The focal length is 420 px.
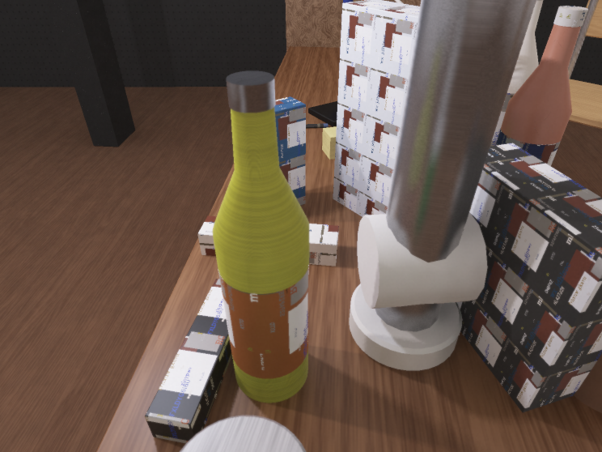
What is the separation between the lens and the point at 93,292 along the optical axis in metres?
1.393

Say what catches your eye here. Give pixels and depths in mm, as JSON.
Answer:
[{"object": "bottle", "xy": [262, 251], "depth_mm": 298}, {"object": "box", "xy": [545, 277], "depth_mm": 341}]

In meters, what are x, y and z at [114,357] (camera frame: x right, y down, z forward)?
(-0.527, 0.372, 1.186)

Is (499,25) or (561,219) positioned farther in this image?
(561,219)

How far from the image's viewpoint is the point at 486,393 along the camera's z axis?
0.415m

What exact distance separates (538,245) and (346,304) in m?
0.235

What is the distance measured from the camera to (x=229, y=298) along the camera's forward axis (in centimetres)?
33.9

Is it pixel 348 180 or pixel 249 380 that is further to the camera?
pixel 348 180

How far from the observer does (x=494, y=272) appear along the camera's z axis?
402 millimetres

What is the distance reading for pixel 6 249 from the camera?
157.7 centimetres

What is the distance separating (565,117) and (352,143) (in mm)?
273

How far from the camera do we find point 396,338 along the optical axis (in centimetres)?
42.8

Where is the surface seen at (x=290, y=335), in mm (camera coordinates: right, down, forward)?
(-9, 94, 359)

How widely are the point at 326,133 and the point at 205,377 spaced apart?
1.812 ft

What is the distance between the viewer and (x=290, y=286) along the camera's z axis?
326 mm

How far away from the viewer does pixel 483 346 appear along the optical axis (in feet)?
1.442

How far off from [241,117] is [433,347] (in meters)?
0.300

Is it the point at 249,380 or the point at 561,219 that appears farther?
the point at 249,380
